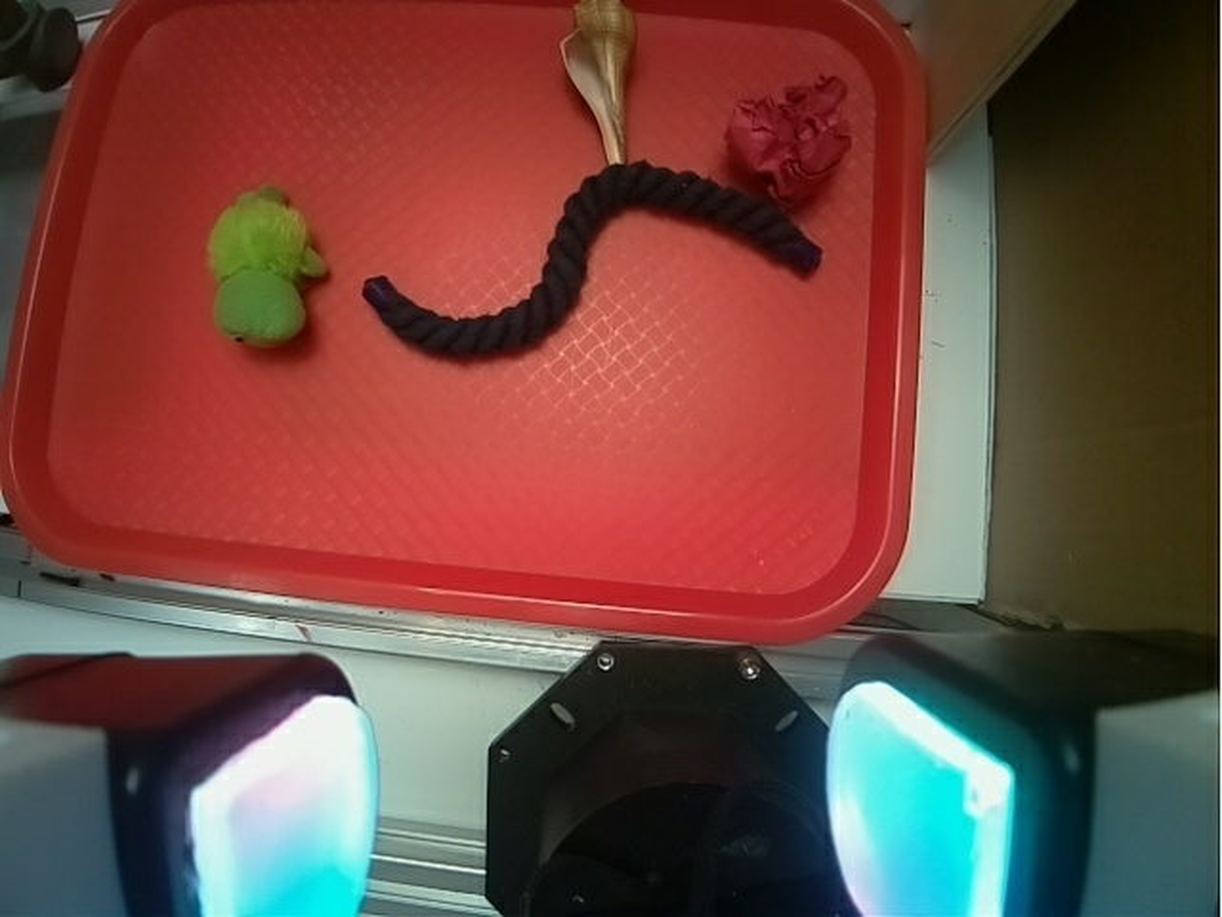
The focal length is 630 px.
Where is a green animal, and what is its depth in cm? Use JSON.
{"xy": [260, 256], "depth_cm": 25.8}
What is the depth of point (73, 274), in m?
0.291
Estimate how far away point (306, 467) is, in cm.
28.2
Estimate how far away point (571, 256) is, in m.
0.273
